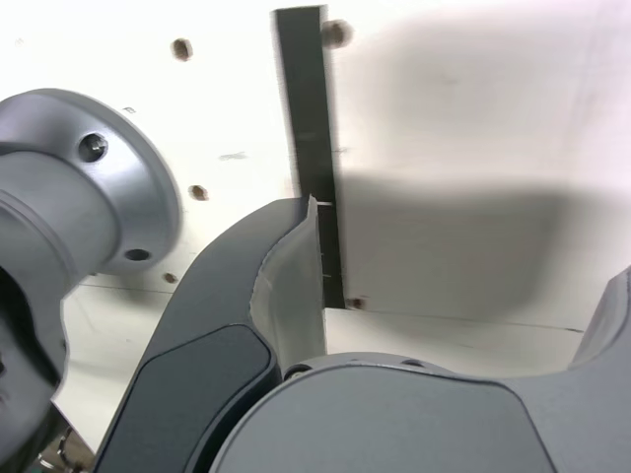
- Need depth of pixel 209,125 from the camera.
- 0.171 m.
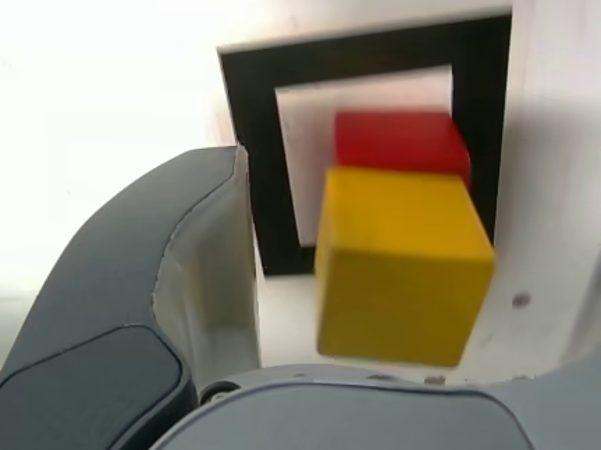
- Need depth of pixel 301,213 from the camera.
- 0.225 m.
